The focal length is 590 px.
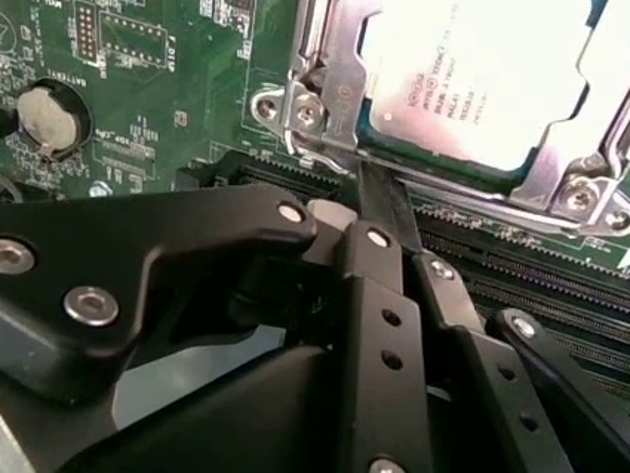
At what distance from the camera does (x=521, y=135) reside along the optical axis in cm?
13.4

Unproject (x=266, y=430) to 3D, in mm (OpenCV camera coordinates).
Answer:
(-6, 24, 74)

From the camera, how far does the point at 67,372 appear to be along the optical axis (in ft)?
0.228

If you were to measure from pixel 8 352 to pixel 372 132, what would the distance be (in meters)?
0.100

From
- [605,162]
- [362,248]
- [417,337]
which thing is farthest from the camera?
[605,162]

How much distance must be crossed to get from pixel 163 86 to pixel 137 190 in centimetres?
3.9

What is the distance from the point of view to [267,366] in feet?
0.275

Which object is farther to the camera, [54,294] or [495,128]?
[495,128]

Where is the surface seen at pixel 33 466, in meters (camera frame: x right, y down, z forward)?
(-0.031, 0.025, 0.064)

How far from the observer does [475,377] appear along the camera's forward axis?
0.303 feet

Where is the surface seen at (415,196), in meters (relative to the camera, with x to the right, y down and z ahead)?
(0.027, -0.011, 0.159)

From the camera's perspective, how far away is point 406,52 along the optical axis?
13.2cm

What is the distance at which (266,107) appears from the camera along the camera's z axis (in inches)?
6.29

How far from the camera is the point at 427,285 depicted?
0.119 metres

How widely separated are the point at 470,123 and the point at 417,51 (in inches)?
0.82

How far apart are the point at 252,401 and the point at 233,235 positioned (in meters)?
0.032

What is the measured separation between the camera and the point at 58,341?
2.68 inches

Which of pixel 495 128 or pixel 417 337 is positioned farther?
pixel 495 128

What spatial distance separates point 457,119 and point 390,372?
0.075 m

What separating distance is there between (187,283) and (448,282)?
0.055 m

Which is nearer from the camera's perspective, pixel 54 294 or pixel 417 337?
pixel 54 294

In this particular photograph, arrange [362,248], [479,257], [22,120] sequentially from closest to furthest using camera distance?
1. [362,248]
2. [479,257]
3. [22,120]

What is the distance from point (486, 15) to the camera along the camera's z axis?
122mm
